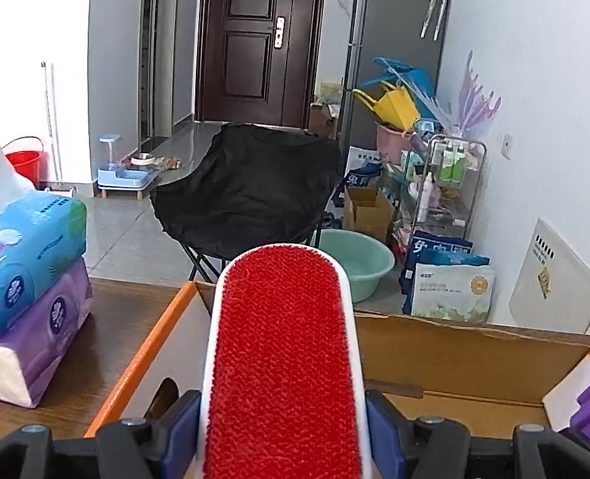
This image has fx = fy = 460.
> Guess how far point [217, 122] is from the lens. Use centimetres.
approx. 450.6cm
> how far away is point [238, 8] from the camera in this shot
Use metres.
approx. 4.082m
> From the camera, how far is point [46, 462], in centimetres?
approx. 7.3cm
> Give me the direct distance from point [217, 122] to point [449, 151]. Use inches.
approx. 128.2in
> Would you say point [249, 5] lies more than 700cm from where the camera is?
no
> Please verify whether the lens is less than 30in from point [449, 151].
no
